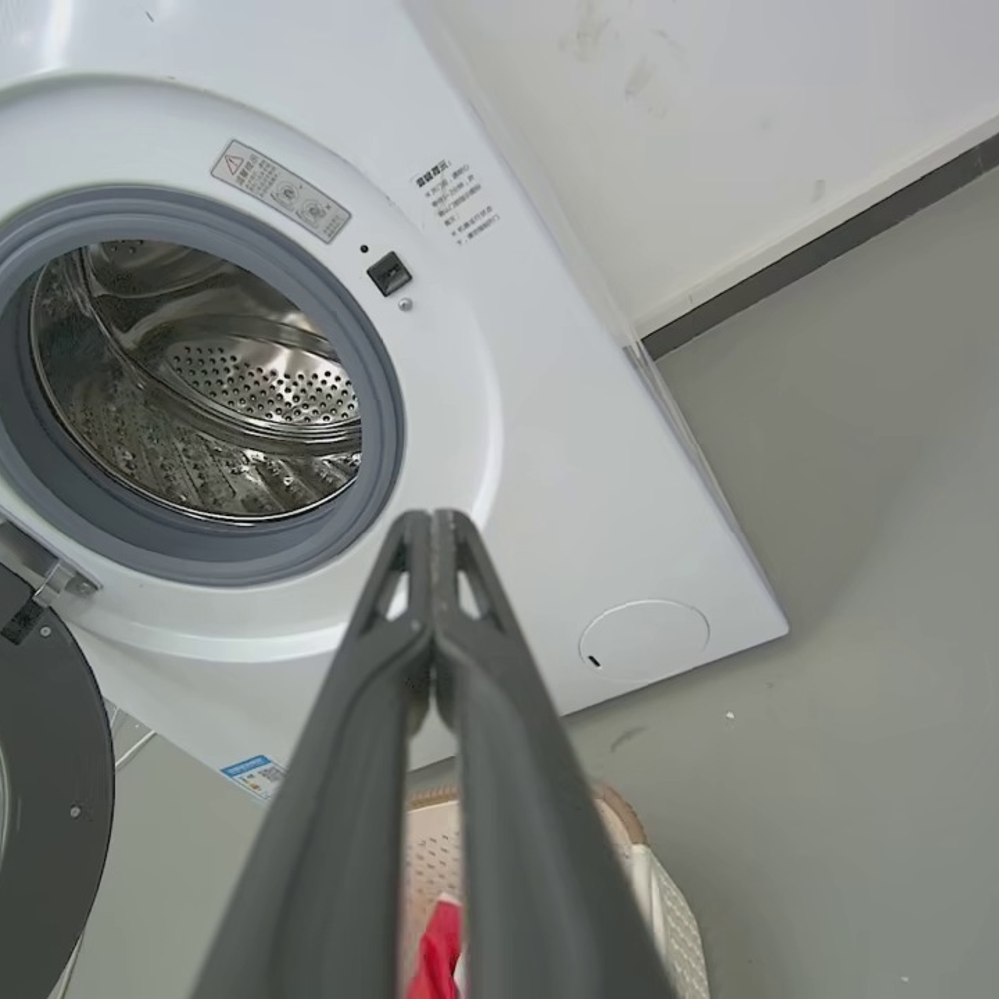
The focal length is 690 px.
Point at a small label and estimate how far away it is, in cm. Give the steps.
Location: (243, 168)
Edges: (221, 155), (343, 227)
Size in the image = sqrt((343 - 221)^2 + (227 - 155)^2) = 142 px
True size: about 8.2 cm
Depth = focal length * true size / size in the image = 690 * 8.2 / 142 = 39.8 cm
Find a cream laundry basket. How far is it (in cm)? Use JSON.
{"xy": [434, 816], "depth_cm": 56.2}
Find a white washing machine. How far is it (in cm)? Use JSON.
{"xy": [101, 268], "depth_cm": 83.1}
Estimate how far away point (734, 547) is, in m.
0.542
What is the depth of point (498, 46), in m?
0.847
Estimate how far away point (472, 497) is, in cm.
54.1
